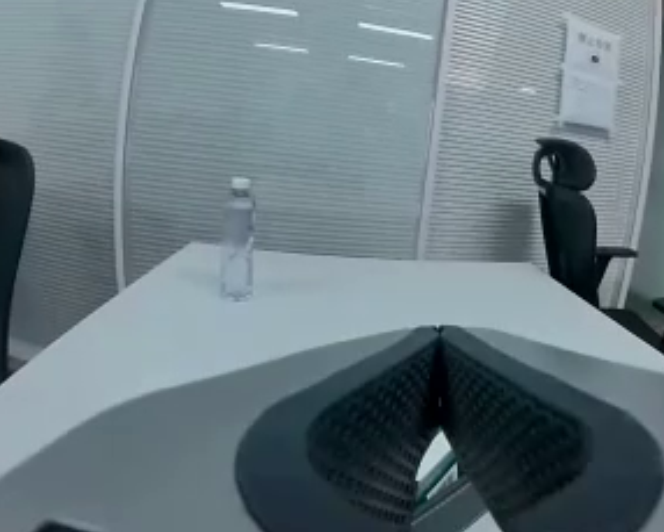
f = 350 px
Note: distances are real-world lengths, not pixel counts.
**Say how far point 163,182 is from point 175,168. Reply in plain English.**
About 0.07 m.

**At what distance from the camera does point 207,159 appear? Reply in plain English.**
It's about 1.18 m away.

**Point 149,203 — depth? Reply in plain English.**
Approximately 1.24 m.

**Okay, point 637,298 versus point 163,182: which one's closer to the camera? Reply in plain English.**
Should be point 163,182.

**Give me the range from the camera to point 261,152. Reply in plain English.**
1.17 m from the camera.

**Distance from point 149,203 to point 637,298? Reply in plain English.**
About 2.80 m apart.

